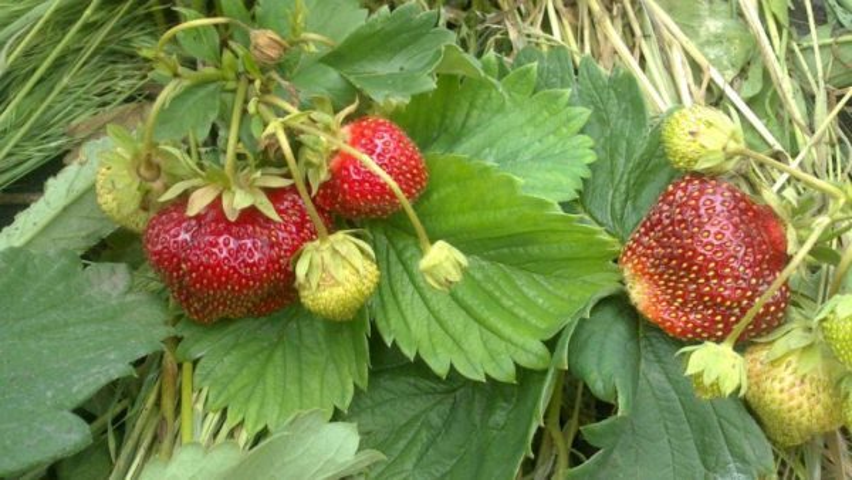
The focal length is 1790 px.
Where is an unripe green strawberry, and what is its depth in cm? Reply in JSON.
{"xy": [791, 396], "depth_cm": 40.9}
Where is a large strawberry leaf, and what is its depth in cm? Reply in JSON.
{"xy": [497, 277], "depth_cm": 42.8}
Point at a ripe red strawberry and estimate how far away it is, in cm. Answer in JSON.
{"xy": [229, 256], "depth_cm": 41.3}
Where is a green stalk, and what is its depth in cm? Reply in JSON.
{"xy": [379, 175], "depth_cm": 40.7}
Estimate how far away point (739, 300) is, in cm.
41.2
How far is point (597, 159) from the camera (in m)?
0.44
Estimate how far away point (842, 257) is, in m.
0.42
